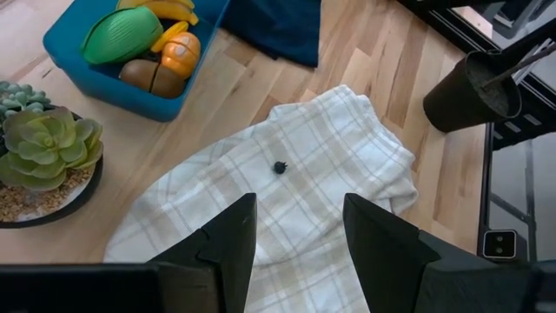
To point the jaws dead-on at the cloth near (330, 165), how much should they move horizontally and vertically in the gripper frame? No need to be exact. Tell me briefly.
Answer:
You'd move 0.06 metres right and 0.08 metres down.
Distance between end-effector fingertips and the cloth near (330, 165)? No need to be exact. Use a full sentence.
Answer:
The gap between the jaw tips and the cloth near (330, 165) is about 0.27 metres.
